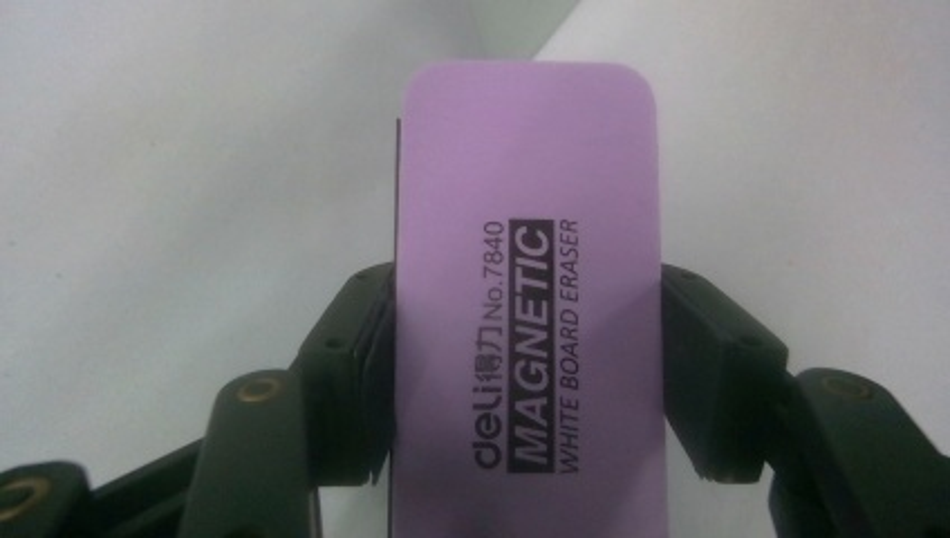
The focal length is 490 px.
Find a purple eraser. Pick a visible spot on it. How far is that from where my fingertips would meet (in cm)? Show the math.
Where the fingertips would meet: at (516, 301), depth ≈ 11.4 cm
Purple eraser: at (529, 460), depth ≈ 7.7 cm
Forward = object depth − fingertip depth = 7.7 − 11.4 = -3.7 cm
Right of the fingertips ≈ -0.1 cm
Down from the fingertips ≈ 2.3 cm
Straight-line distance = √(forward² + right² + down²) = √((-3.7)² + (-0.1)² + 2.3²) = 4.4 cm
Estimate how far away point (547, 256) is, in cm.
8.1
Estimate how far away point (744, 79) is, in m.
0.161
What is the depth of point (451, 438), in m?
0.077
